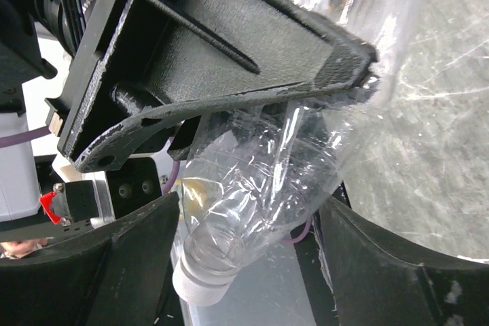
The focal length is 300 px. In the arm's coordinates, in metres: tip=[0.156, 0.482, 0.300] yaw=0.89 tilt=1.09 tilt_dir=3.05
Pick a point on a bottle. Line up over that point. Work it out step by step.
Bottle: at (272, 152)
Where the gripper would land: (432, 170)
Gap right in the image ≈ 0.009 m (measured in the arm's xy plane; from this camera angle, the point appears left of the landing spot)
Gap up in the image ≈ 0.024 m
Image right, in the arm's axes = (cos(yaw), sin(yaw)) = (cos(0.89), sin(0.89)) = (0.629, 0.777)
Image up, in the arm's axes = (-sin(yaw), cos(yaw)) = (-0.777, 0.629)
Move = gap right × image right + gap up × image up = 0.009 × (0.629, 0.777) + 0.024 × (-0.777, 0.629) = (-0.013, 0.022) m
New position = tip + move = (0.156, 0.482) + (-0.013, 0.022) = (0.143, 0.504) m
Distance to move = √((-0.013)² + 0.022²) = 0.026 m
Lined up to begin with (within 0.02 m)? 0.026 ≥ 0.02, so no
